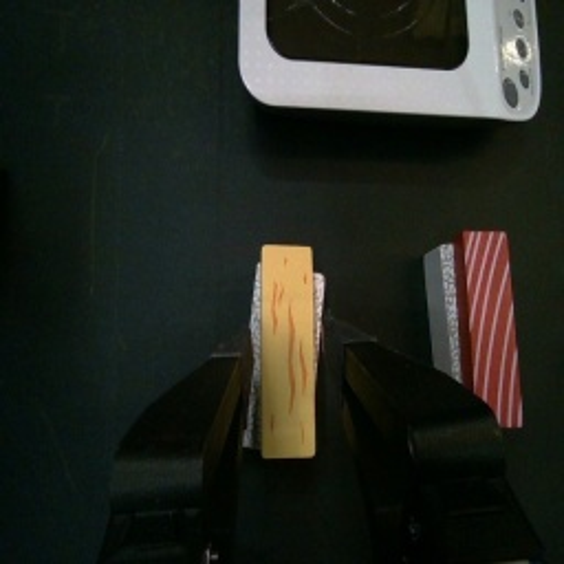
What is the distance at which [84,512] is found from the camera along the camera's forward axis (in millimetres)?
176

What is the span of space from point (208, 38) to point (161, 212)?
8.5 cm

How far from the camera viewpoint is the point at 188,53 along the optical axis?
0.20m

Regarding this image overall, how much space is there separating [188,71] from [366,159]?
113 mm

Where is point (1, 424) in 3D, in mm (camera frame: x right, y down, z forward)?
(-147, 54, 178)

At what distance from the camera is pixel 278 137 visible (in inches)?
7.98

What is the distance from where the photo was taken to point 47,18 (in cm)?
20.0

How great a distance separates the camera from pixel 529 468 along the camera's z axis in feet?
0.64

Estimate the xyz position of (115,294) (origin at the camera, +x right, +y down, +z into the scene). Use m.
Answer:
(-0.091, 0.004, 0.187)

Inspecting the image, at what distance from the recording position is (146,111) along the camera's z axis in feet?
0.65

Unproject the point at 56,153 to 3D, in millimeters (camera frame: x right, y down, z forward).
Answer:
(-128, -56, 193)

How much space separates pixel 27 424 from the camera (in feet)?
0.59

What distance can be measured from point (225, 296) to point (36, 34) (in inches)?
6.28

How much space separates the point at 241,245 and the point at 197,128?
0.06 m

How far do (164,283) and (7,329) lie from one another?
0.08 metres

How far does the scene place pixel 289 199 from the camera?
19.9cm

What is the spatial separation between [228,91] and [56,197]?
0.349ft

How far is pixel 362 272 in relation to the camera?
0.20 meters
